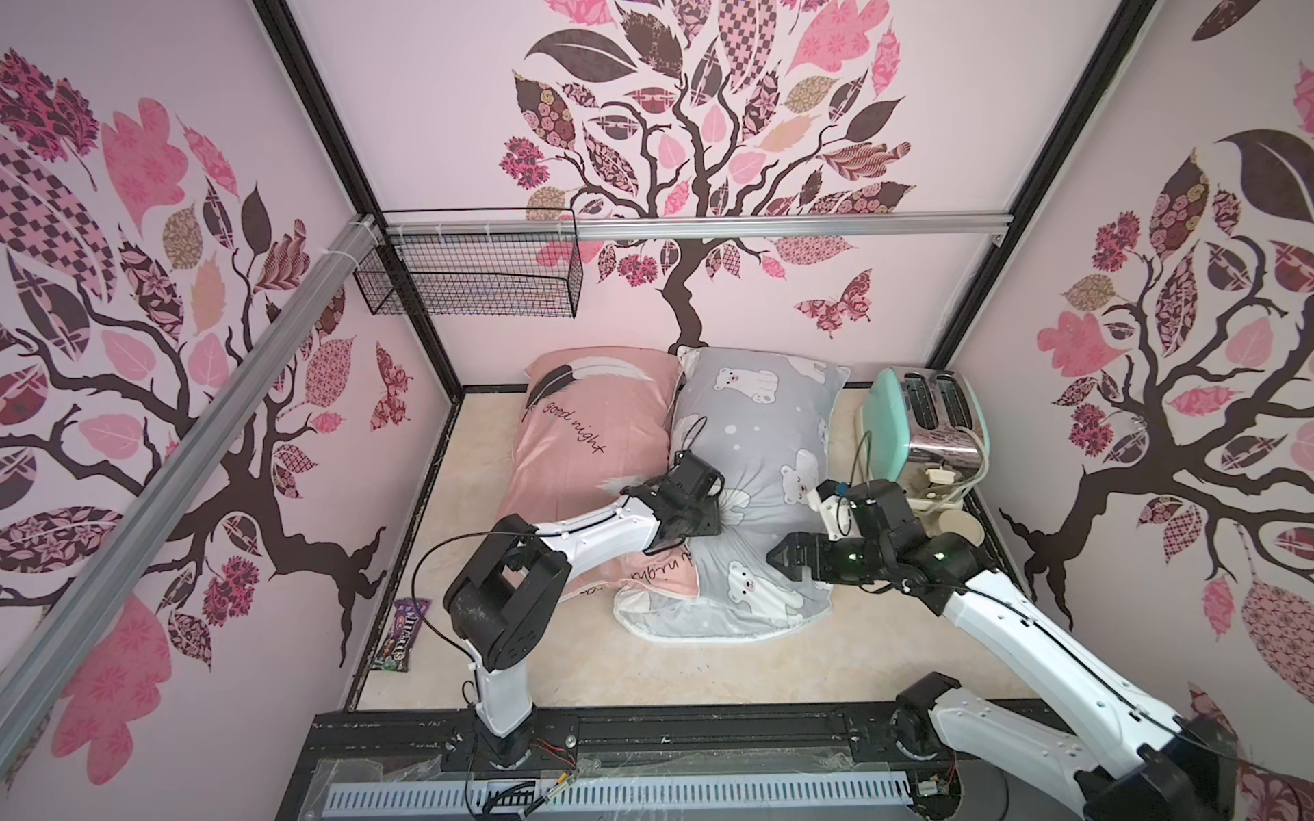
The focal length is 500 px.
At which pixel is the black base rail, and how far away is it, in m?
(572, 741), 0.743 m
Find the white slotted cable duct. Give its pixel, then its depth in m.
(567, 791), 0.713 m
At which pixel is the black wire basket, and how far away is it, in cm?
(515, 276), 81.9 cm
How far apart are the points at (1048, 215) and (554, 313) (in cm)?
91.2
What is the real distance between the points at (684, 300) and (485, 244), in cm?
42.2
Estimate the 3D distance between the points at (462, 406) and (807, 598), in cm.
90.2
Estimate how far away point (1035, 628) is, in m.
0.477
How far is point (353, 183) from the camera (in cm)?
84.9
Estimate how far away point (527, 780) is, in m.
0.732
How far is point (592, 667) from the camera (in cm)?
82.8
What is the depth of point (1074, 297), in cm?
83.1
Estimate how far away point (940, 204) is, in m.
0.965
